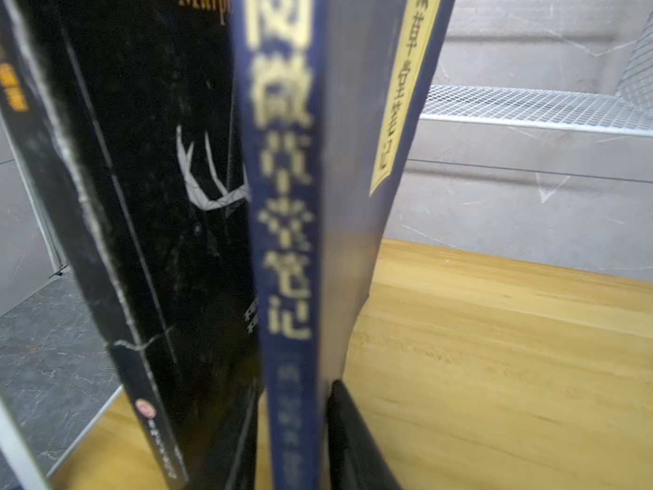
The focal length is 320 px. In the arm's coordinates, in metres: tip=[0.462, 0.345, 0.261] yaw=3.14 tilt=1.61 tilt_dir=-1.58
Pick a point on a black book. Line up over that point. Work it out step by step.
Black book: at (134, 174)
Where the gripper would land: (296, 476)
Gap right in the picture: about -0.037 m
Gap up in the picture: about 0.001 m
Picture right, in the arm's axes = (cos(yaw), sin(yaw)) = (cos(3.14), sin(3.14)) = (-1.000, 0.002)
Picture up, in the arm's axes = (-sin(yaw), cos(yaw)) = (-0.002, -1.000)
Move = gap right * picture right + gap up * picture up = -0.037 * (-1.000, 0.002) + 0.001 * (-0.002, -1.000) = (0.037, -0.001) m
New position = tip + move = (0.462, 0.345) + (0.037, -0.001) = (0.499, 0.344) m
Length of the move = sqrt(0.037^2 + (-0.001)^2) = 0.037 m
Already lined up (within 0.02 m)? 0.037 >= 0.02, so no
